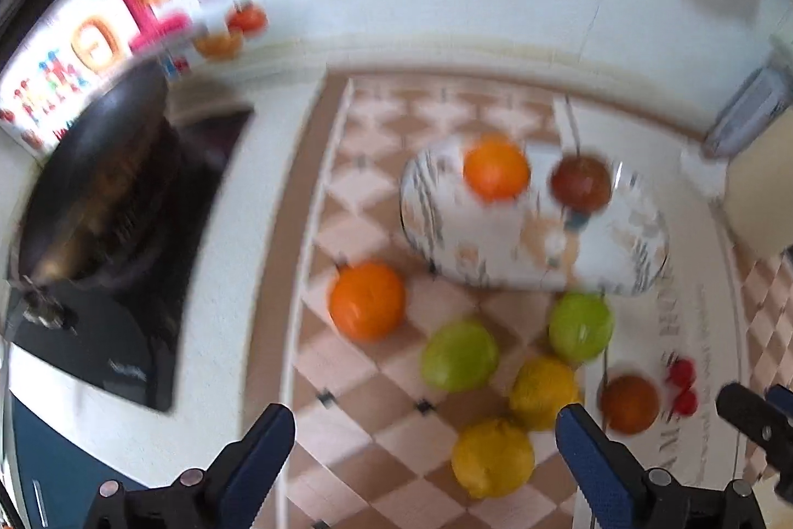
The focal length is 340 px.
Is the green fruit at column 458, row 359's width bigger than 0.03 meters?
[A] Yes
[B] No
A
